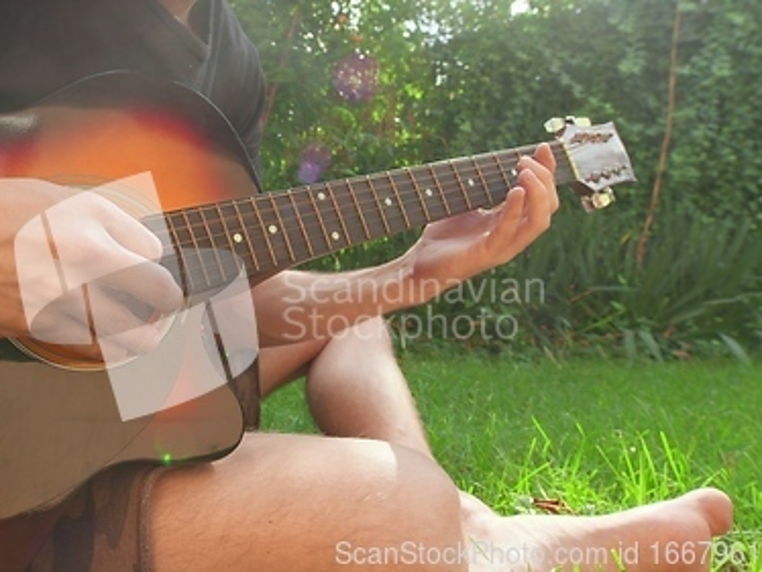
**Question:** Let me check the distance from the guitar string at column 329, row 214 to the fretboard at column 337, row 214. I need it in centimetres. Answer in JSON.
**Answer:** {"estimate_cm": 0.8}

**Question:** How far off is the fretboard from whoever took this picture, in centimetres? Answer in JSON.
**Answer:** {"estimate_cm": 119.2}

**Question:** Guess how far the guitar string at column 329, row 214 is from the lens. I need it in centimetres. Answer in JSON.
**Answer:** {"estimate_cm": 118.7}

